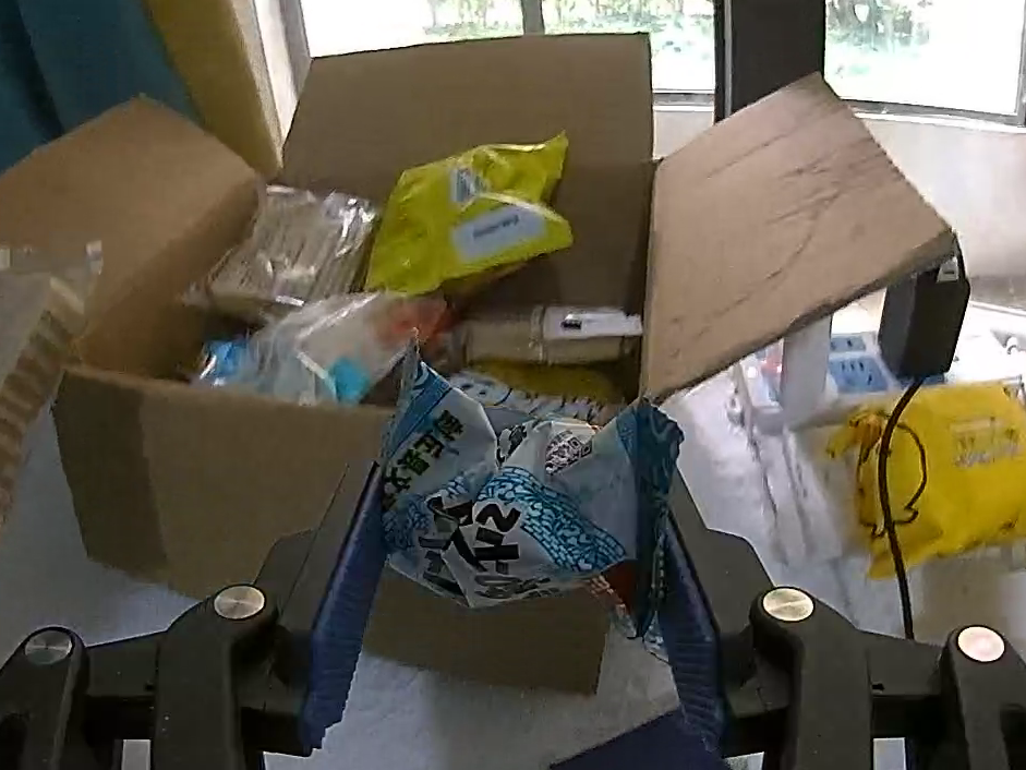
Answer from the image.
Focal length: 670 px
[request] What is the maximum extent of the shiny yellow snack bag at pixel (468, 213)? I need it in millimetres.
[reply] 108 mm
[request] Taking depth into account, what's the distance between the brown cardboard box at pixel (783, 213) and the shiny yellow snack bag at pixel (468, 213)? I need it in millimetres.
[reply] 161 mm
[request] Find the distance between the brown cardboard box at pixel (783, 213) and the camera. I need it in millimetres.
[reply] 250 mm
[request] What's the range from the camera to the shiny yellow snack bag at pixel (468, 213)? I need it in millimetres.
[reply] 345 mm
